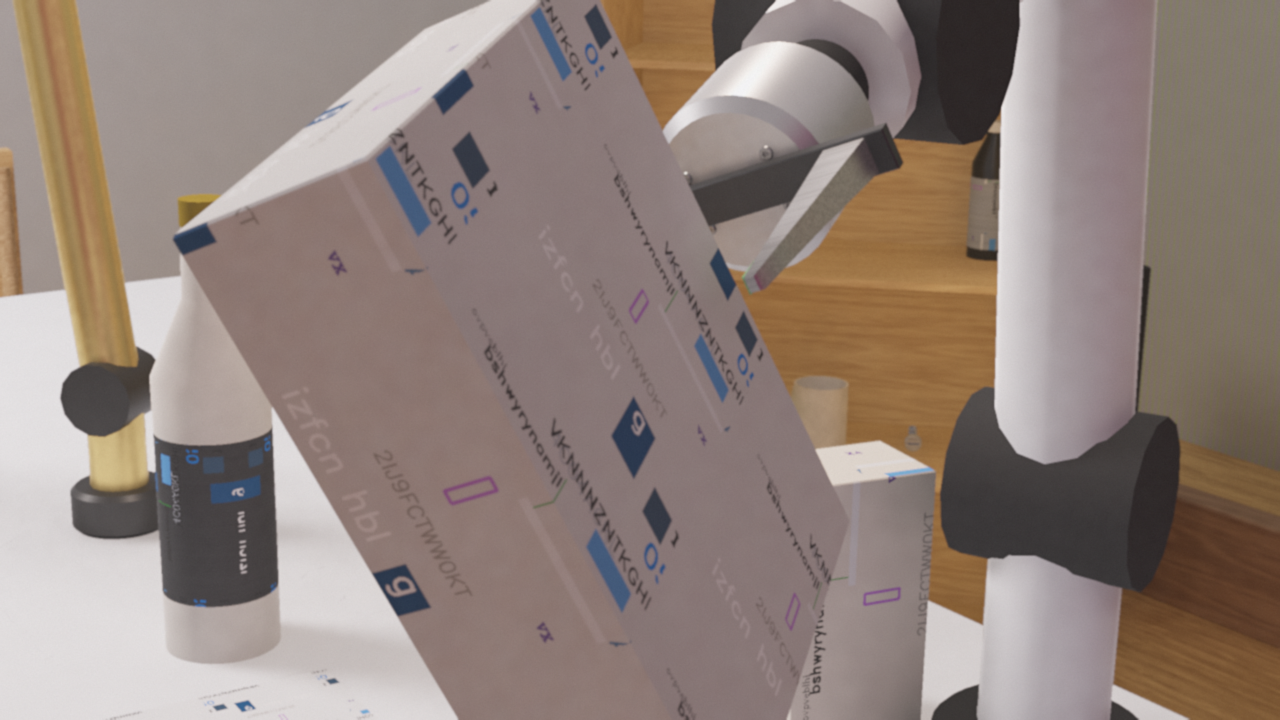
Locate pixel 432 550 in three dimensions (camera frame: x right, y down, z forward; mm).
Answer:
(-53, 49, 453)

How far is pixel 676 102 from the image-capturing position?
250.2 cm

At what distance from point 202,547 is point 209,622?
0.052 meters

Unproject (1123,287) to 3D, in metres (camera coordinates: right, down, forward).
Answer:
(0.247, -0.037, 0.906)

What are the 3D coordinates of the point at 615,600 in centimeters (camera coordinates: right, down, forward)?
(-0.6, 6.1, 44.9)

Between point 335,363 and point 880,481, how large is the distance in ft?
2.050

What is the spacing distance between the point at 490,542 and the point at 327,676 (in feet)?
2.402

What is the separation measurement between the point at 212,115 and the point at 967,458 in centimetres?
351.2

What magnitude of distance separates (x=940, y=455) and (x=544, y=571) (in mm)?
2025

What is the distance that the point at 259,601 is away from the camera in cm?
116.3

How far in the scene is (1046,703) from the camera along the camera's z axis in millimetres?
974

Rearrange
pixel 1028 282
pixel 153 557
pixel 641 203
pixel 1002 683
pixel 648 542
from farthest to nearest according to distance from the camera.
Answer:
pixel 153 557 → pixel 1002 683 → pixel 1028 282 → pixel 641 203 → pixel 648 542

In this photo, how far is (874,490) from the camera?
40.04 inches

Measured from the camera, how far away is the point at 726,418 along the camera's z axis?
0.543 m

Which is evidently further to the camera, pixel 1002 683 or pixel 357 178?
pixel 1002 683

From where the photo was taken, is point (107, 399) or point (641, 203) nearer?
point (641, 203)

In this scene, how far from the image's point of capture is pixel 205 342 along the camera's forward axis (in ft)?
3.656

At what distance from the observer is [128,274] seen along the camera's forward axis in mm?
4174

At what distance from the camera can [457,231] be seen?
16.98 inches

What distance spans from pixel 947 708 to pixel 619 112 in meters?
0.599

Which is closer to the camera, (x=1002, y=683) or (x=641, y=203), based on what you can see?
(x=641, y=203)

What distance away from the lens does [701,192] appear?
63.8 cm

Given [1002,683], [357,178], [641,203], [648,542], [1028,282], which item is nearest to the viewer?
[357,178]
